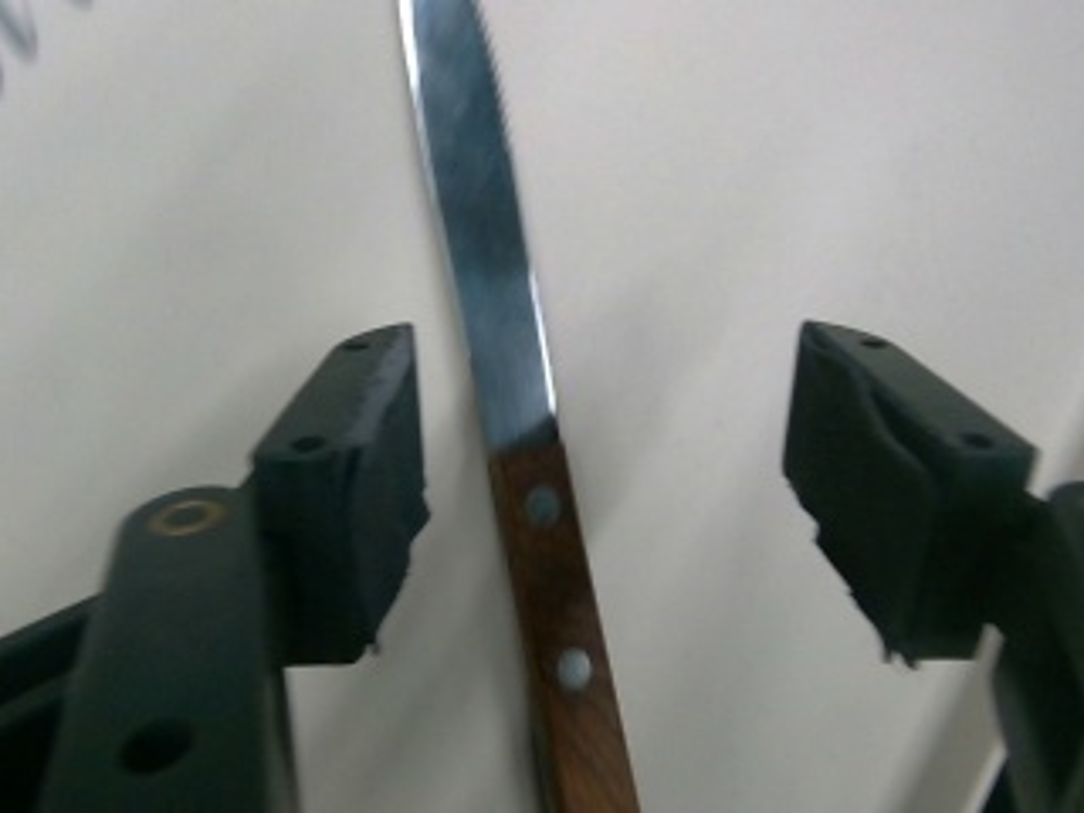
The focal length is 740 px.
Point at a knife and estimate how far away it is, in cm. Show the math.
Location: (587, 780)
Endpoints: (484, 412), (553, 399)
Size in the image = sqrt((553 - 484)**2 + (412 - 399)**2) = 70 px
Actual size ~ 1.3 cm
Distance from the camera = focal length * actual size / size in the image = 740 * 1.3 / 70 = 13.7 cm
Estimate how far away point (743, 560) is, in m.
0.141
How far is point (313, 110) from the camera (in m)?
0.124
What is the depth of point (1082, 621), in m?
0.063
